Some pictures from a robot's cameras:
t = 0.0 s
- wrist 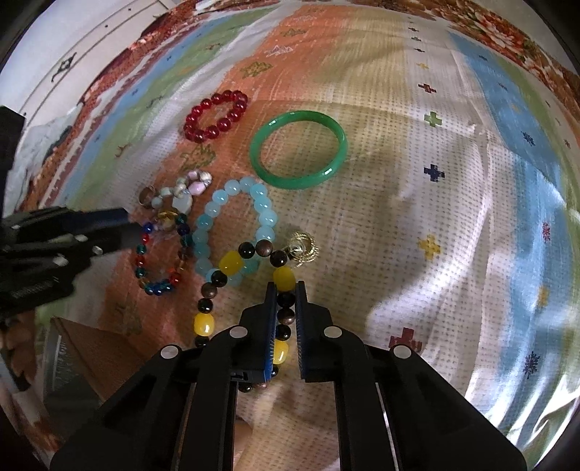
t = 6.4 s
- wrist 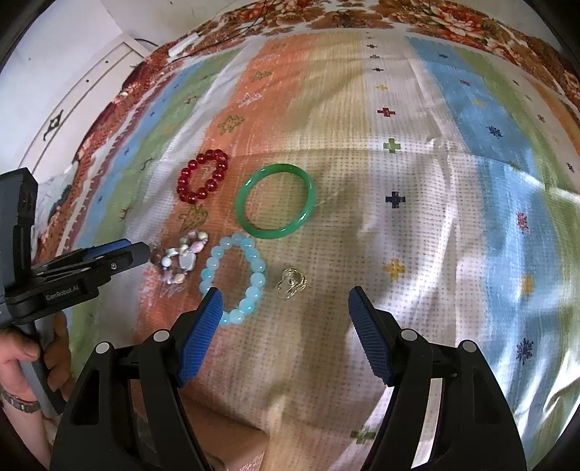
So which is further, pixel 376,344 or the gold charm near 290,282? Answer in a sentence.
The gold charm near 290,282 is more distant.
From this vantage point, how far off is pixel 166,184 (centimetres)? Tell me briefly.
Estimated at 24.9 centimetres.
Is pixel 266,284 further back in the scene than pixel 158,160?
no
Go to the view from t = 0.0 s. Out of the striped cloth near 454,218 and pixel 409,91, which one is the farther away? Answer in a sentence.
Pixel 409,91 is deeper.
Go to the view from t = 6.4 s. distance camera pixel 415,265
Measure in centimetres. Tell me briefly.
About 13.9 centimetres from the camera.
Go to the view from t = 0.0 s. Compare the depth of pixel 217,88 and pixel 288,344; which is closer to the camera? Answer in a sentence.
The closer one is pixel 288,344.
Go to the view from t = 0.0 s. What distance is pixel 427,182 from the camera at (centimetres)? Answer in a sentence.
That's 12.8 centimetres.
